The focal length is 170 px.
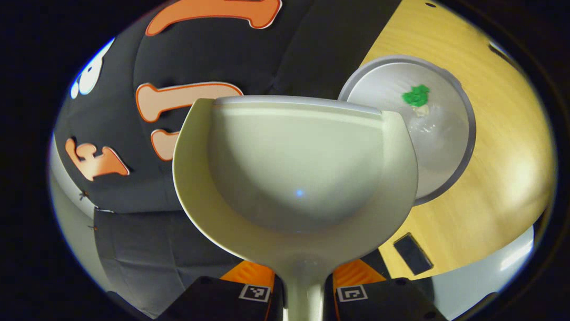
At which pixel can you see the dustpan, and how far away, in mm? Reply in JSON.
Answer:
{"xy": [296, 175], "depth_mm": 138}

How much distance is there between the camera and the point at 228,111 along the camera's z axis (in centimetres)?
14.1

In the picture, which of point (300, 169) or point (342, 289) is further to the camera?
point (300, 169)

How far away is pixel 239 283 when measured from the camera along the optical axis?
6.1cm

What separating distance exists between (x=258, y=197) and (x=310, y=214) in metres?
0.046

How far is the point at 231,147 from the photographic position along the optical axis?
0.467ft

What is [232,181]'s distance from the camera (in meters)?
0.140

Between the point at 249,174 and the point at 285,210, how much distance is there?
0.046 metres

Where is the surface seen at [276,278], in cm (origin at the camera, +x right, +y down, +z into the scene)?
(-0.7, 7.6, 7.4)

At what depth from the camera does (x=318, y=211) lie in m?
0.131

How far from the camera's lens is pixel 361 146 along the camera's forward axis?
0.448ft

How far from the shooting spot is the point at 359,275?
2.68 inches

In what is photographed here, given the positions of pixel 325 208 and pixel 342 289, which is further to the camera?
pixel 325 208

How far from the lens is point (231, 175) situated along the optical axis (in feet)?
0.462

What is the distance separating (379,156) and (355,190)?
42mm

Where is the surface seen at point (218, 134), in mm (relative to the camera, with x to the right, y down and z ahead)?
(-60, -28, 143)

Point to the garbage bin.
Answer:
(460, 154)
